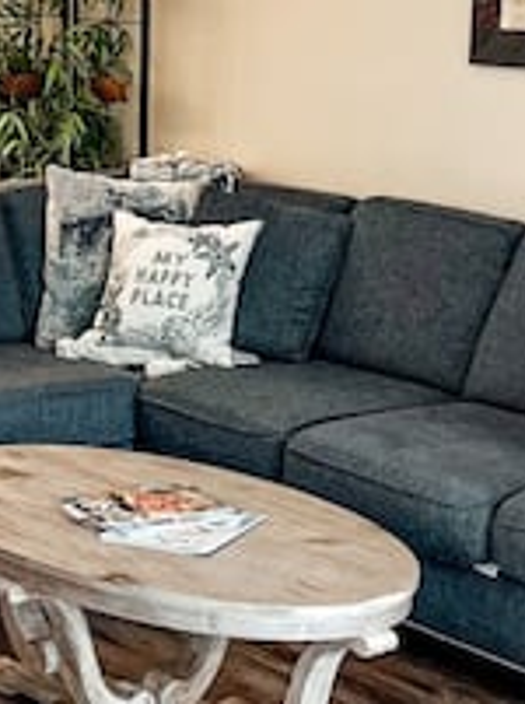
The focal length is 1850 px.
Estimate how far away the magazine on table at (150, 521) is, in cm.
323.0
